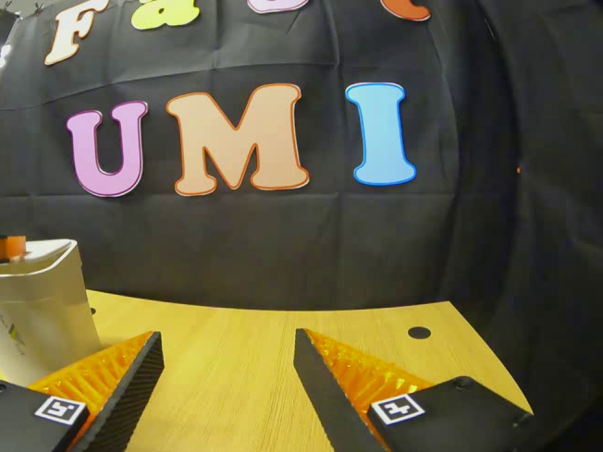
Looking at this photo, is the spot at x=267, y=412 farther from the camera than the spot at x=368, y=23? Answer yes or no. no
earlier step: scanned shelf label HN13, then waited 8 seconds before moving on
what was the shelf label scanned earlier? the shelf label scanned earlier was HN13.
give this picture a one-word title workspace
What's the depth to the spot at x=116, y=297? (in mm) 716 millimetres
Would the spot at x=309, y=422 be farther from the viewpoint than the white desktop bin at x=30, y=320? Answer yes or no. yes
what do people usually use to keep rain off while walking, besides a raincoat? an umbrella
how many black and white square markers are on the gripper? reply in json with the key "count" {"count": 2}
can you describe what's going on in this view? a gripper with two black and orange fingers is held open over a light wooden table. a whitish container sits at the left, and a black cloth with colorful cut-out letters hangs behind the table.
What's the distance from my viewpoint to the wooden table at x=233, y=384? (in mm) 428 millimetres
